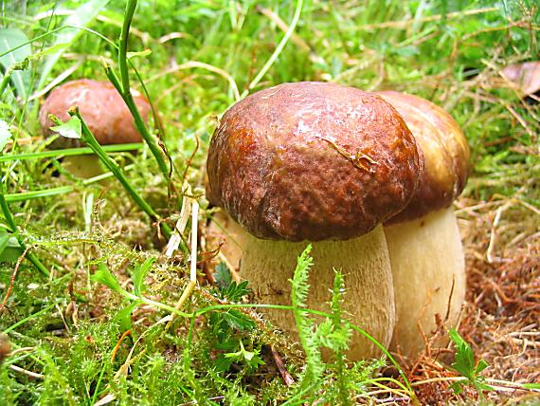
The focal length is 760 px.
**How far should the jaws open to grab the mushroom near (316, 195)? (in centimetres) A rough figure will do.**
7 centimeters

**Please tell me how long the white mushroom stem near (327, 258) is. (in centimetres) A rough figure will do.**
6 centimeters

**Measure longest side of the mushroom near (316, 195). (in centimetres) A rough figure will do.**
10 centimeters

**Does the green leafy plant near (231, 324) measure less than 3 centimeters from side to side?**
Yep

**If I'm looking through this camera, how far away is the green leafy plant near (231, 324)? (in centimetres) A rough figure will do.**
27 centimeters

